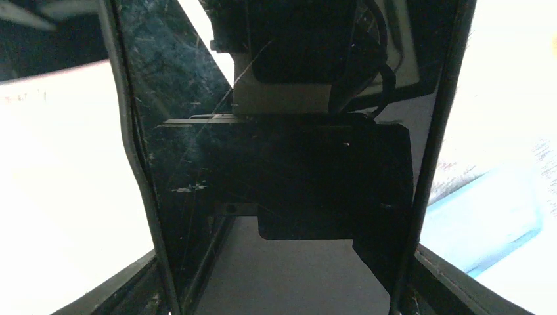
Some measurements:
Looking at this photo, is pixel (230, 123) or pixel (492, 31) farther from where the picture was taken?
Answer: pixel (492, 31)
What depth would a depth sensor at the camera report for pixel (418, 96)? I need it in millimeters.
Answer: 60
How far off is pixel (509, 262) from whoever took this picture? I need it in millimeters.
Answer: 261
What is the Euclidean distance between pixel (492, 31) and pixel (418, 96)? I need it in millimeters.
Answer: 262
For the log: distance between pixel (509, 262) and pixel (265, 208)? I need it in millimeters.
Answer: 302
